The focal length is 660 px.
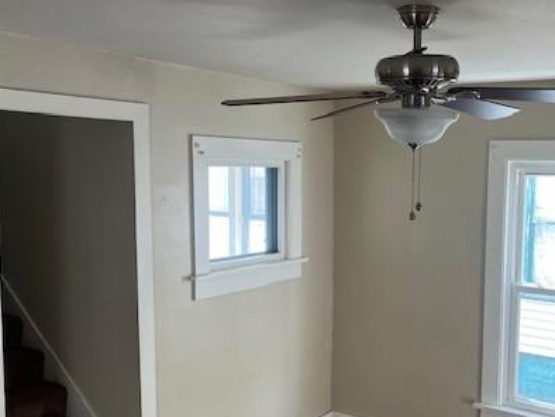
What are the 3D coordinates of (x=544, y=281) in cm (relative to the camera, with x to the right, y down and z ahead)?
(158, 43, 375)

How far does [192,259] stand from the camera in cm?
359

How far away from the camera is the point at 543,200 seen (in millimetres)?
3747

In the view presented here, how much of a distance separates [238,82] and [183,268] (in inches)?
43.2

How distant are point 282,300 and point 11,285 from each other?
5.38ft

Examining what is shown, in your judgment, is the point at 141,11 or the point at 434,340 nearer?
the point at 141,11

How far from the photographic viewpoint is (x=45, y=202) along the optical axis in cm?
380

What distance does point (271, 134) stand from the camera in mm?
4054

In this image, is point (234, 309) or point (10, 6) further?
point (234, 309)

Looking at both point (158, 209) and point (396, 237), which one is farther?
point (396, 237)

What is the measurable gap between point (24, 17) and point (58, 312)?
190cm

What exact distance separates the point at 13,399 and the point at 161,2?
98.4 inches

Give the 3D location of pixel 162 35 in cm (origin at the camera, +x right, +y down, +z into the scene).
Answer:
(-45, -68, 267)

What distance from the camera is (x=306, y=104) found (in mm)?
4358

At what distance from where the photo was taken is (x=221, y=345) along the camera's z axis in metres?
3.81

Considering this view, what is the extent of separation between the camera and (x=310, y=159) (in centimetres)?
441

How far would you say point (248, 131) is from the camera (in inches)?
153

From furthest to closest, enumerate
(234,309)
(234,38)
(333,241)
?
(333,241) → (234,309) → (234,38)

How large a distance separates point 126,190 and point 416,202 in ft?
6.14

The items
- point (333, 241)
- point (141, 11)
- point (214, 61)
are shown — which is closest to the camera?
point (141, 11)

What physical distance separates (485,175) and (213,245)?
1683mm

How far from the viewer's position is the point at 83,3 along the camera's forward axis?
2175 millimetres

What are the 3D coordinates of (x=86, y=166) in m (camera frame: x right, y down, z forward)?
(-0.98, -0.21, 3.52)
